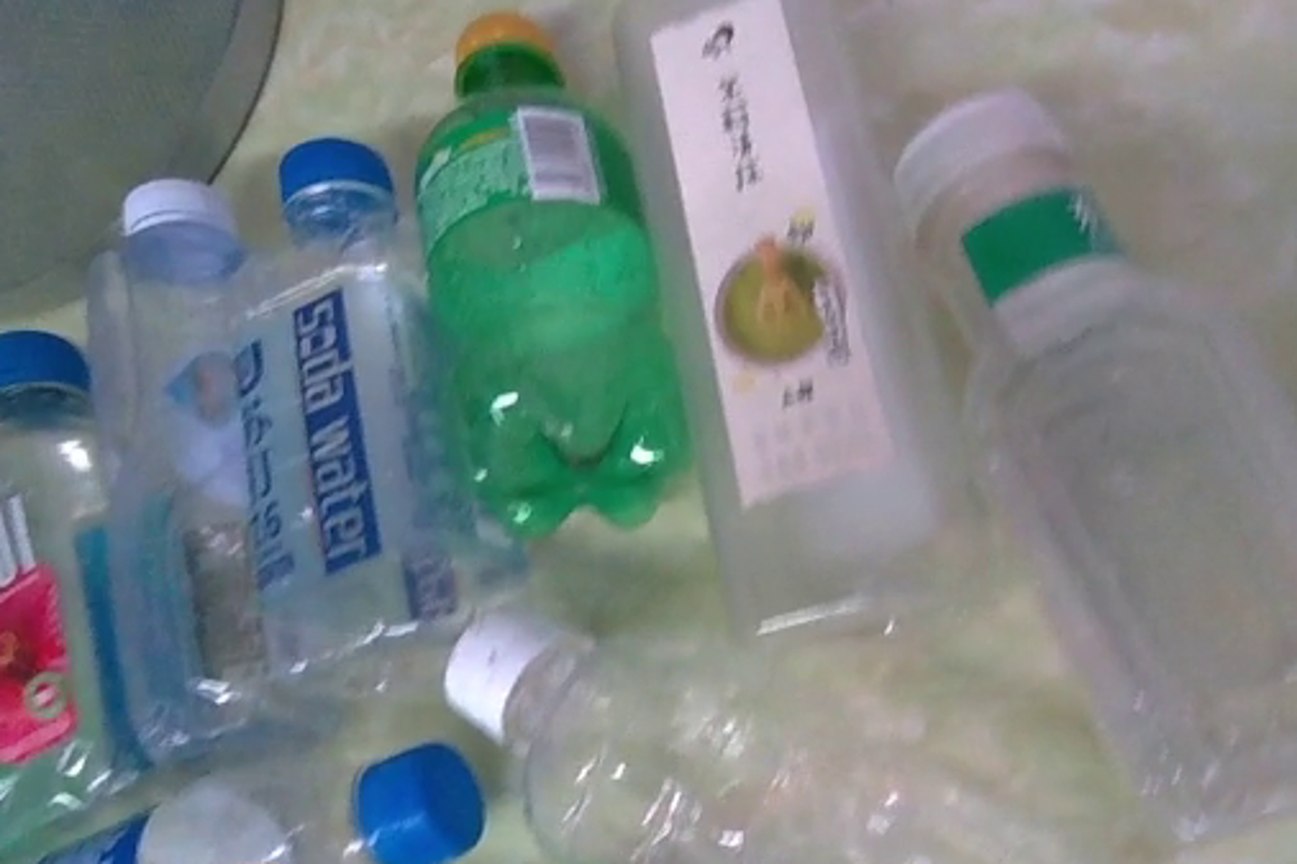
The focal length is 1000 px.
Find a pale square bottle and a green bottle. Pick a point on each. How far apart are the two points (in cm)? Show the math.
Pale square bottle: at (1257, 665), depth ≈ 17.4 cm
Green bottle: at (562, 383), depth ≈ 23.1 cm
Gap across the image ≈ 14.5 cm
Depth gap = 23.1 - 17.4 = 5.7 cm
Total distance = √(gap across the image² + depth gap²) = √(14.5² + 5.7²) = 15.6 cm
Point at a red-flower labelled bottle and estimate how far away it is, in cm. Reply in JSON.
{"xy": [37, 731], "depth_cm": 26.3}
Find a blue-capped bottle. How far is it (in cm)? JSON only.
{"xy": [362, 524], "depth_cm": 24.0}
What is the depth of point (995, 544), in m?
0.247
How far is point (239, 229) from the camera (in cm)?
35.3
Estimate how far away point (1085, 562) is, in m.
0.188
